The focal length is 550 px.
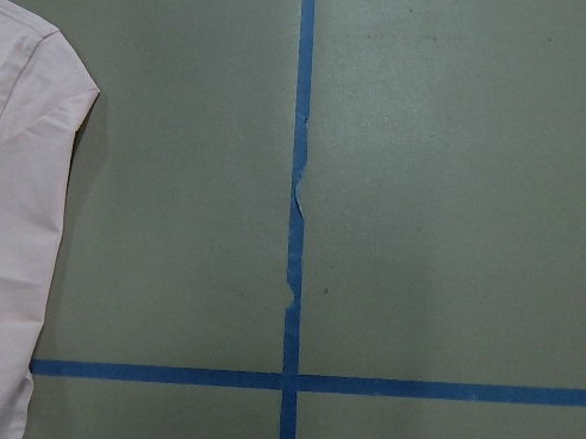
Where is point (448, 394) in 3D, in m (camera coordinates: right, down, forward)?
(0.094, 0.106, 0.345)

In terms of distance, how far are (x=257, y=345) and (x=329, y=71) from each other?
198 millimetres

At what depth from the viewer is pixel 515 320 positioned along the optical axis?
35.4 centimetres

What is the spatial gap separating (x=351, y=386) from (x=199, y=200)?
0.512 ft

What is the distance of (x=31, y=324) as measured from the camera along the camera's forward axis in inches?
13.92

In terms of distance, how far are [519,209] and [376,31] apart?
16.1 cm

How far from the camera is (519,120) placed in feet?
1.259

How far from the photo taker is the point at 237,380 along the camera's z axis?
348 millimetres

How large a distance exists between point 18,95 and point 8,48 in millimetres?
41

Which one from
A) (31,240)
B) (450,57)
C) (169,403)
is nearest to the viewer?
(169,403)

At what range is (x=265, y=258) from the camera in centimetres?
36.5

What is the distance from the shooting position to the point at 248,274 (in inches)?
14.30

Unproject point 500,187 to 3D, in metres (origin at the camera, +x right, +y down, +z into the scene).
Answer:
(0.138, -0.022, 0.373)

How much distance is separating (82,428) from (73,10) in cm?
30.4

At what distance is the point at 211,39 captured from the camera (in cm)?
40.3

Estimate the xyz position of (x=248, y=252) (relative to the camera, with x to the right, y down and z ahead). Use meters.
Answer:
(-0.030, 0.022, 0.367)

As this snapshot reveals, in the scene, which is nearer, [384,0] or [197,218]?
[197,218]

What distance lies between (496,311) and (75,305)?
0.272 meters

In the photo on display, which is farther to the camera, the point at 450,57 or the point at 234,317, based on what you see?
the point at 450,57

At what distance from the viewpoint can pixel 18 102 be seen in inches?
15.53

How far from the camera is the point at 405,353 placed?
1.151 feet

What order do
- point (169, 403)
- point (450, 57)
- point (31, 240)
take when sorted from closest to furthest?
point (169, 403), point (31, 240), point (450, 57)

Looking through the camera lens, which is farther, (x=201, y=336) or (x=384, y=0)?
(x=384, y=0)
